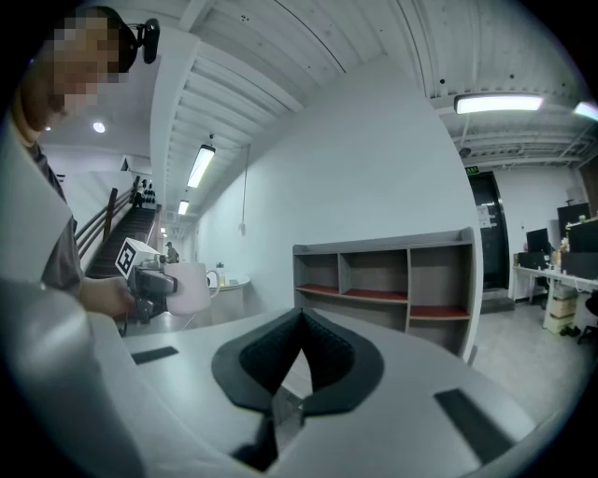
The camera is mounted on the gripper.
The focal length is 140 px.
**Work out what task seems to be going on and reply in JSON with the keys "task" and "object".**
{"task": "holding a cup with a hand-held gripper", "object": "light-colored cup"}

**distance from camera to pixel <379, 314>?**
I'd estimate 24.9 inches.

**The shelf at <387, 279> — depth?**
It's about 24.9 inches away.

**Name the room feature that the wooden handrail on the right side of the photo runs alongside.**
A staircase, but it's on the left.

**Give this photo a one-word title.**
Workspace

